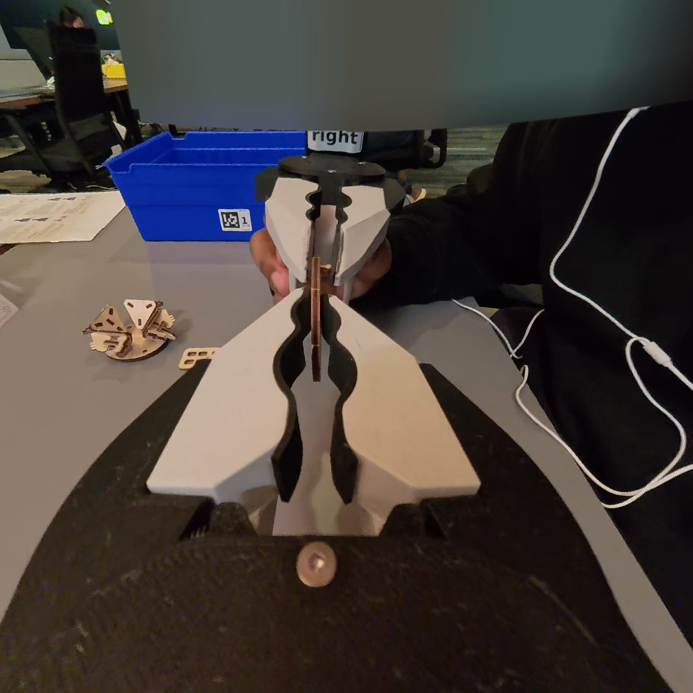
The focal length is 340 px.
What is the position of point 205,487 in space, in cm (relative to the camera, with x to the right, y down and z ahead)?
(-2.6, 2.6, 6.4)

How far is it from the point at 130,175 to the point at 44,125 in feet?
9.561

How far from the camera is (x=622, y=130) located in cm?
21.7

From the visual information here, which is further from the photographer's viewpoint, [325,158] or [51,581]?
[325,158]

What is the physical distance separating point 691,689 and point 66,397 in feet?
1.249

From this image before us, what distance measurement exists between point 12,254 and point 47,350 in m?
0.246

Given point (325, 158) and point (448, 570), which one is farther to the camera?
point (325, 158)

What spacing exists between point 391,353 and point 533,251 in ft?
1.076

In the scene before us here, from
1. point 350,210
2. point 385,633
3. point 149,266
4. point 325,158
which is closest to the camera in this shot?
point 385,633

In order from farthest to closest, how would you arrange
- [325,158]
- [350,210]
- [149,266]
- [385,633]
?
[149,266] → [325,158] → [350,210] → [385,633]

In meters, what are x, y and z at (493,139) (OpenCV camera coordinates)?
(1.604, -2.285, 3.764)

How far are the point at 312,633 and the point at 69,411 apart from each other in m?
0.279

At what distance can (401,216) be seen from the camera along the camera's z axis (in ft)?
1.130

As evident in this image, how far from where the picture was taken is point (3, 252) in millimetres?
415

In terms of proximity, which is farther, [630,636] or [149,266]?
[149,266]

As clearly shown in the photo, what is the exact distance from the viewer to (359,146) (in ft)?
0.786

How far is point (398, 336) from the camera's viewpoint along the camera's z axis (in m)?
0.328

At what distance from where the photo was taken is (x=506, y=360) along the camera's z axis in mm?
305

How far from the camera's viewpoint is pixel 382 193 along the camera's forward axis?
0.644ft

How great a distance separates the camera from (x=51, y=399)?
0.819 ft

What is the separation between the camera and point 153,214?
424 mm

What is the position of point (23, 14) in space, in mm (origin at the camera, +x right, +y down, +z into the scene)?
(-3817, -3947, 3621)

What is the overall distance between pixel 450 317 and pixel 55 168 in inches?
90.18
